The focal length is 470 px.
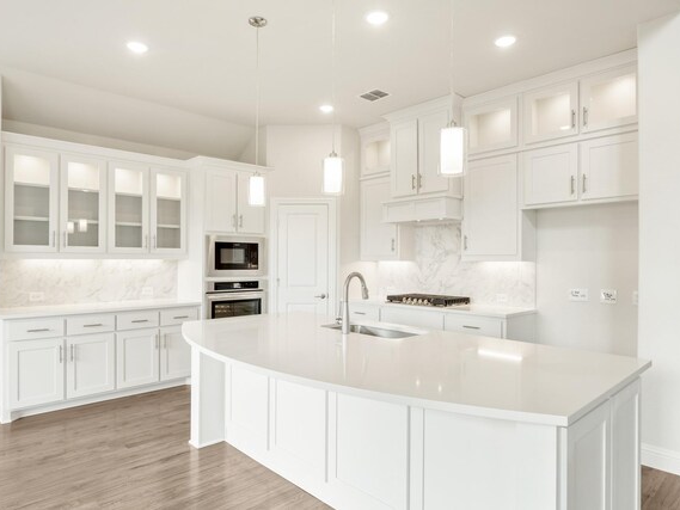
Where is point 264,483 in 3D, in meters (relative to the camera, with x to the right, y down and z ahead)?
(-0.44, 1.33, 2.73)

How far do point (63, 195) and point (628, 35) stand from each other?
4.64 meters

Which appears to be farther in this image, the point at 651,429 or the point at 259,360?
the point at 651,429

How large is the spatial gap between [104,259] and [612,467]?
178 inches

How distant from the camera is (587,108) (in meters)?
3.70

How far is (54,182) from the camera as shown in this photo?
4118mm

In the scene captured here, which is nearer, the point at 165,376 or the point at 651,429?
the point at 651,429

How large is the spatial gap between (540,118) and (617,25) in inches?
42.4

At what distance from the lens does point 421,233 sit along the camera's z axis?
5.22 metres

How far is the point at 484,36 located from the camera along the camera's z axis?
3236mm

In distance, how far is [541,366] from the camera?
6.51 ft

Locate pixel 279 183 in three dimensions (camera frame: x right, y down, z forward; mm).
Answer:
(-695, -817, 5317)

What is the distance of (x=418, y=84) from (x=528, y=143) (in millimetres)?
1076

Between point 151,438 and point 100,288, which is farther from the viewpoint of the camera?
point 100,288

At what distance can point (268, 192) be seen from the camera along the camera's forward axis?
5.27 m

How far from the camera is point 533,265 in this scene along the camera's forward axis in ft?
14.0

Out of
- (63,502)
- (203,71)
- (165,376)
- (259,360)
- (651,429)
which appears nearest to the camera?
(259,360)

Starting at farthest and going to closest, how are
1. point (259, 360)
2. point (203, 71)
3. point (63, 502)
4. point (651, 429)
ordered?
point (203, 71) → point (651, 429) → point (63, 502) → point (259, 360)

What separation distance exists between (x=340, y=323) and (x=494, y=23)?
2198 millimetres

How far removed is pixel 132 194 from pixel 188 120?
3.26 ft

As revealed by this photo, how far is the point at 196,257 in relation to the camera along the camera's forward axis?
16.0ft

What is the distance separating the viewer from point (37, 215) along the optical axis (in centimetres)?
406

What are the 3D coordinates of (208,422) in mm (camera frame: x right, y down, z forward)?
(-913, 1161, 3233)
